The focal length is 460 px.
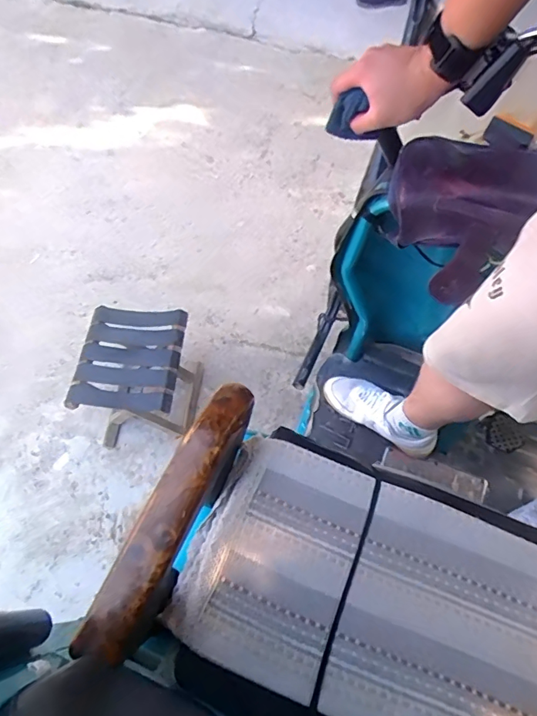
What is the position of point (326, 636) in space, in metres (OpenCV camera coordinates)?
(0.067, 0.321, 0.529)

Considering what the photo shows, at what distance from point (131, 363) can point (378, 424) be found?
0.603 meters

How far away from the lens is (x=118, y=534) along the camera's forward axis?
47.08 inches

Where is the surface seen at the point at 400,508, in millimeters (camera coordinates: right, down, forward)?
(175, 199, 606)

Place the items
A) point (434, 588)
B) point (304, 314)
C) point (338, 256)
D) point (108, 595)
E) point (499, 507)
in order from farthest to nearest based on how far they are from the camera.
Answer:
point (304, 314)
point (499, 507)
point (338, 256)
point (434, 588)
point (108, 595)

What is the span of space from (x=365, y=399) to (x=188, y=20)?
82.19 inches

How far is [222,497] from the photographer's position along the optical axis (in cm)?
61.0

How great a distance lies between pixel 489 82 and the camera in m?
0.480

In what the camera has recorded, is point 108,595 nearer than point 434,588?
Yes

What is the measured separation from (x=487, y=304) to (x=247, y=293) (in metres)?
1.052

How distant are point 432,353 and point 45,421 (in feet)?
3.637

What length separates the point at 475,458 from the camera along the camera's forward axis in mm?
1028

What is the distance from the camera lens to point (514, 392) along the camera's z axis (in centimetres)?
61.8

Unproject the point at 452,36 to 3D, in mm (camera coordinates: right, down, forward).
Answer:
(182, -318, 455)

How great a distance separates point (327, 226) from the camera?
5.471 ft

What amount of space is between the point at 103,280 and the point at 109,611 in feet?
4.127

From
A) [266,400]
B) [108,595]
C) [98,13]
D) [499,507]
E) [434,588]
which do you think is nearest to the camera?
[108,595]

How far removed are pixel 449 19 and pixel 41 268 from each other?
4.726 ft

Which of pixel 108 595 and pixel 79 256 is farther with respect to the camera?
pixel 79 256

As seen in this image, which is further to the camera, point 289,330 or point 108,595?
point 289,330

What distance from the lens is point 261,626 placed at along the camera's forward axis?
53.2 cm

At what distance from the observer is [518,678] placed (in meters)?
0.525

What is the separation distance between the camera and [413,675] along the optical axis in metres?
0.516
